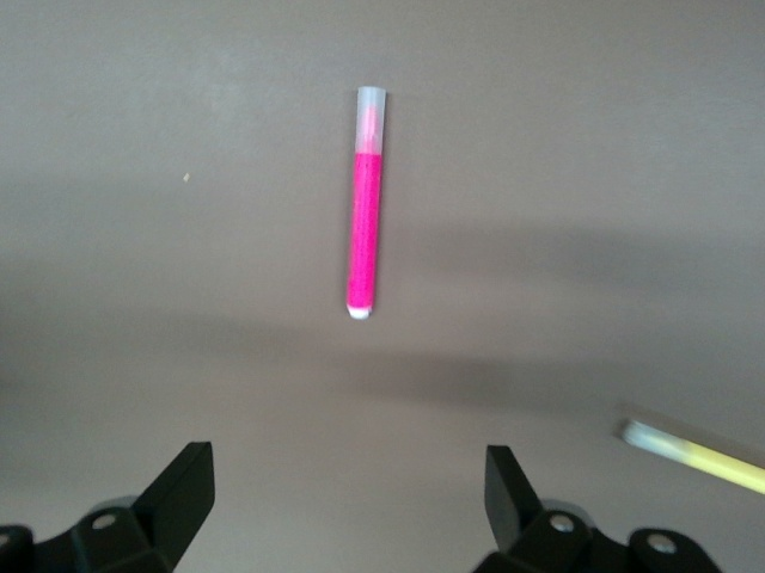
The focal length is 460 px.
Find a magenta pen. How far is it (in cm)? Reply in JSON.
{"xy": [371, 114], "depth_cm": 26.0}
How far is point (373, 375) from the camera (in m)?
0.31
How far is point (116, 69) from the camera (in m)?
0.27
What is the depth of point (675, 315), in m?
0.29
